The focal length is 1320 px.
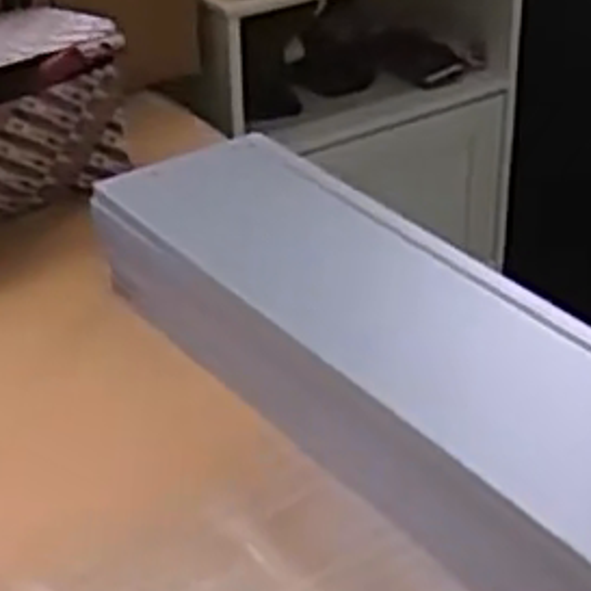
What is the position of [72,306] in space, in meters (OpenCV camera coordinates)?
(-0.160, 0.007, 0.951)

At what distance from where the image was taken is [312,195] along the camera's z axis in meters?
0.860

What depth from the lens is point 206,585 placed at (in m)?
0.675

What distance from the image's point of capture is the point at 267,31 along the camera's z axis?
1.482 metres

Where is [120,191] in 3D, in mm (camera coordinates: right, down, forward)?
(-116, -69, 876)

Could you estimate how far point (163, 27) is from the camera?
123.7 cm

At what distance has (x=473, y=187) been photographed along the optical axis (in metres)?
1.595

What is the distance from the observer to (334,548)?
690 millimetres

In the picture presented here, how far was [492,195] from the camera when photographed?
161.5cm

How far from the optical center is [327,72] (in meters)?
1.482

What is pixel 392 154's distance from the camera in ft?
5.046
